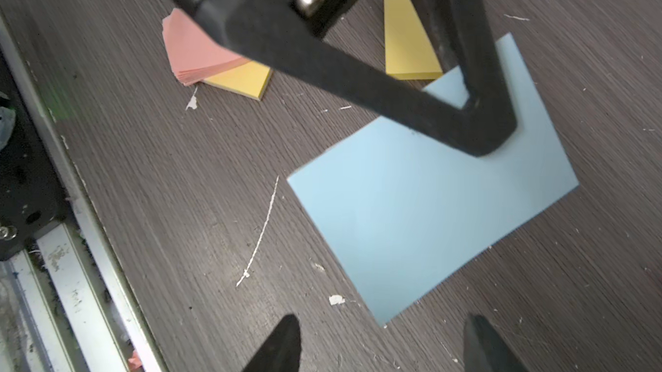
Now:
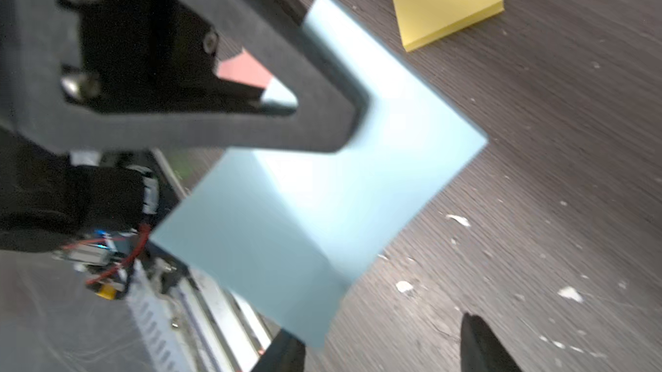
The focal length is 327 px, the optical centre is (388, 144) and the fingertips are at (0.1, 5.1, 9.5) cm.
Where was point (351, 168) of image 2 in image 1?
[474, 178]
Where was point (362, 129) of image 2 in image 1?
[505, 146]
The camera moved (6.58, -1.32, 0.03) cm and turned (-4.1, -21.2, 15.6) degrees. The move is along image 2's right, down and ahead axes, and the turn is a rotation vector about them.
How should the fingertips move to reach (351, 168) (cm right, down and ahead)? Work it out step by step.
Match in image 1: (474, 178)
Lens distortion: small
With the camera's turn undone = (474, 178) rotated by (4.1, 21.2, -15.6) degrees = (627, 111)
Shift in x = 627 - 351 = 276 px
Pixels from centre = 627 - 388 = 239 px
Depth = (focal length · move right - pixels from centre · move ahead) / shift = (327 · 6.58 - 239 · 0.03) / 276 = (2151.66 - 7.17) / 276 = 2144.49 / 276 = 7.8 cm
Right of the camera = (x - centre x) · depth / focal length = (351 - 388) · 7.8 / 327 = -0.9 cm
Down from the camera = (y - centre y) · depth / focal length = (168 - 144) · 7.8 / 327 = 0.6 cm
From the fingertips = (right, down, depth) - fingertips = (-0.9, 0.6, 7.8) - (0.1, 5.1, 9.5) = (-1.0, -4.5, -1.7) cm
If I closed now, would that point be between the fingertips? no
